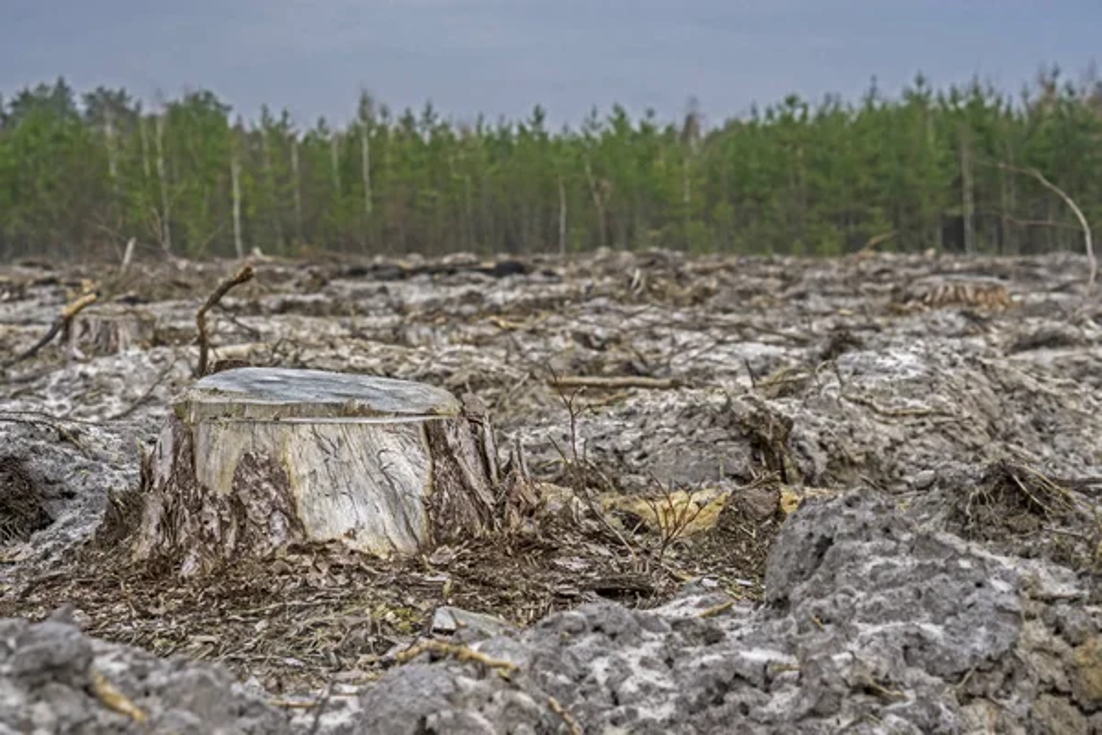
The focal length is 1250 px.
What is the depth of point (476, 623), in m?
3.19
